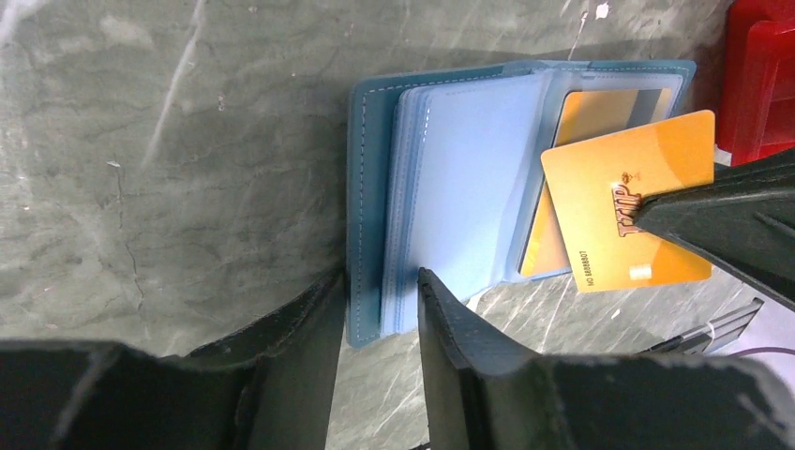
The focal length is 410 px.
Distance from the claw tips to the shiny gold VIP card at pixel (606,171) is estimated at 9.5cm.
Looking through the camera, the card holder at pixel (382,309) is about 15.3cm away.
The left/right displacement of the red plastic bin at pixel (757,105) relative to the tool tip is 17.9cm to the right.
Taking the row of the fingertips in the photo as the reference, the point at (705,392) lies below it.
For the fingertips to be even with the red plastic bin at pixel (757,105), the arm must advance 8.8cm.
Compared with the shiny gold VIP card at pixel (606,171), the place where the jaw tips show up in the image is lower.
